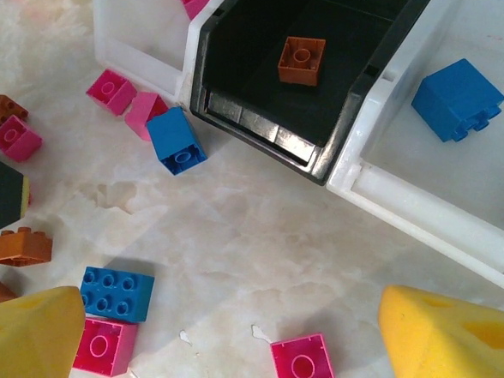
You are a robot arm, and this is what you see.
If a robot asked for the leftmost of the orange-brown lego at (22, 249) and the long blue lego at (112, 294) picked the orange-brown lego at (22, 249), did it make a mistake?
No
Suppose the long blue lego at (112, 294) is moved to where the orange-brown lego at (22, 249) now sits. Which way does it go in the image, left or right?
Left
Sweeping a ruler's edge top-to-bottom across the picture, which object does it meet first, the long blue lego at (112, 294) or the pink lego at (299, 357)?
The long blue lego
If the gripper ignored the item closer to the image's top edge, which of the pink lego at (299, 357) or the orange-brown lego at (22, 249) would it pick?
The pink lego
